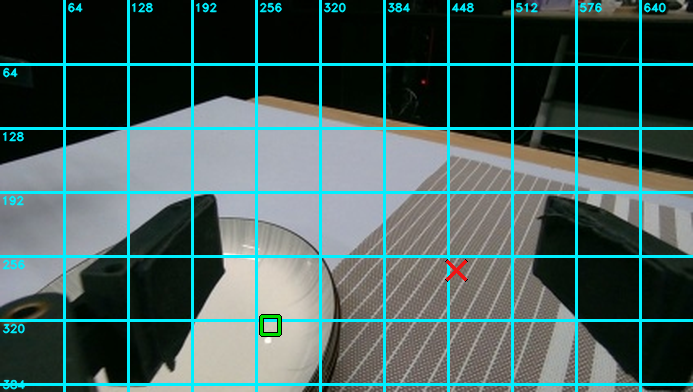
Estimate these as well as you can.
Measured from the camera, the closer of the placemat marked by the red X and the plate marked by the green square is the plate.
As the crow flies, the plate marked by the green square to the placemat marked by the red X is 14.3 cm.
